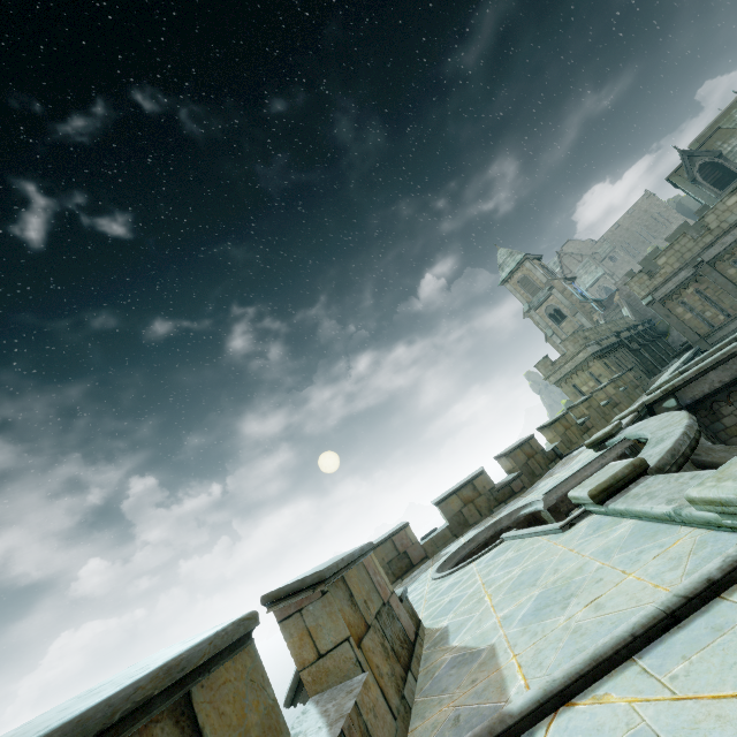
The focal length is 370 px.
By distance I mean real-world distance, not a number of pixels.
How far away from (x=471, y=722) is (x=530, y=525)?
8609 mm

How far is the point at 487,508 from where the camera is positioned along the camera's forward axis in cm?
1350

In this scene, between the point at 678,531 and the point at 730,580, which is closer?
the point at 730,580

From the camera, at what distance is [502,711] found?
2.43 m

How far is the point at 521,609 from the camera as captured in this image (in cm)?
401

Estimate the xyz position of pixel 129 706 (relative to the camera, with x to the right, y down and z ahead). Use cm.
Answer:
(-87, 123, 134)

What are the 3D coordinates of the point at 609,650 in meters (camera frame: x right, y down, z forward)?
(1.51, 1.77, 2.31)

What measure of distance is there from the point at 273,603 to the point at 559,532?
4.48m

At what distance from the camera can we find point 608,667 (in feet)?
7.52

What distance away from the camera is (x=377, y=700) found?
3023 millimetres

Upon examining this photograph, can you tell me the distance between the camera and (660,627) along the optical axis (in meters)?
2.30

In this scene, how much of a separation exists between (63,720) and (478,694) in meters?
3.04

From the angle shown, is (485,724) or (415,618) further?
(415,618)

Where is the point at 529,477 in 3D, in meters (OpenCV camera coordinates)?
(5.99, 4.06, 13.75)

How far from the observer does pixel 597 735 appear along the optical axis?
6.32ft

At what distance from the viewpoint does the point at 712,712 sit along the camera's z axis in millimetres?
1651

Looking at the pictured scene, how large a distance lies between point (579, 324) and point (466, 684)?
2104 inches

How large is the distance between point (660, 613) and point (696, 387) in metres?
13.5

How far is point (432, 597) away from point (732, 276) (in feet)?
90.0

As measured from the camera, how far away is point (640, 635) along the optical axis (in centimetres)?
230

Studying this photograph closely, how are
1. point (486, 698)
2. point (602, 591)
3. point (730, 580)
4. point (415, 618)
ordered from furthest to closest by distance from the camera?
point (415, 618) > point (602, 591) > point (486, 698) > point (730, 580)

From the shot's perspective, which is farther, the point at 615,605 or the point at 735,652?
the point at 615,605

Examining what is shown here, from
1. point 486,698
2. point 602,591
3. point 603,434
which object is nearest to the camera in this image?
point 486,698
